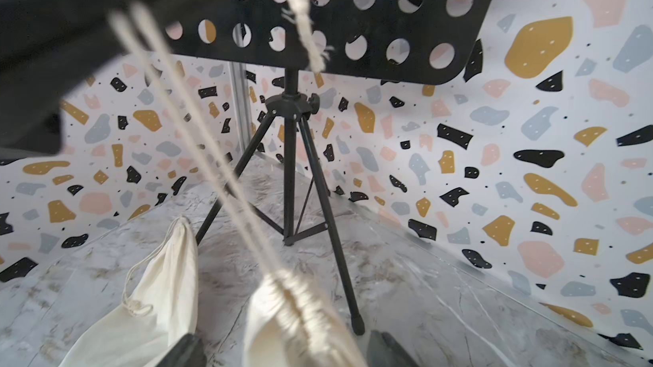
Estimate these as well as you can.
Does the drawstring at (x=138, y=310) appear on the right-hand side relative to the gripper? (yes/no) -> no
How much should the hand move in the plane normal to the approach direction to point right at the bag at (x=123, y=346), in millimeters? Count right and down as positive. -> (-206, 218)
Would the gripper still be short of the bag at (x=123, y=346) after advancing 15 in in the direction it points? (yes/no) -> no
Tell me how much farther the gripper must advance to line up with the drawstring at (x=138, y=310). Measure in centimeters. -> 21.4
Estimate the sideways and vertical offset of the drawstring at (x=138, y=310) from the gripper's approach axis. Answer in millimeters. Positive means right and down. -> (-221, 229)
